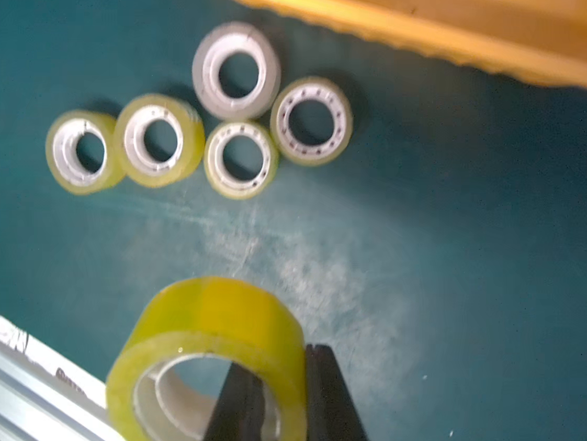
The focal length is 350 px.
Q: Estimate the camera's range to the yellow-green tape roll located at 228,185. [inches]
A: 7.6in
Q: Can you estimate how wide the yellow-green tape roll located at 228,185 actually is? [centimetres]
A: 4.0cm
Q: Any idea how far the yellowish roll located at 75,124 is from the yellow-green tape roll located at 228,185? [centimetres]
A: 9.6cm
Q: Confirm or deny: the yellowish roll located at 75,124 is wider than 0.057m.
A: nope
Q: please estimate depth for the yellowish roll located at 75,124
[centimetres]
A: 20.4cm
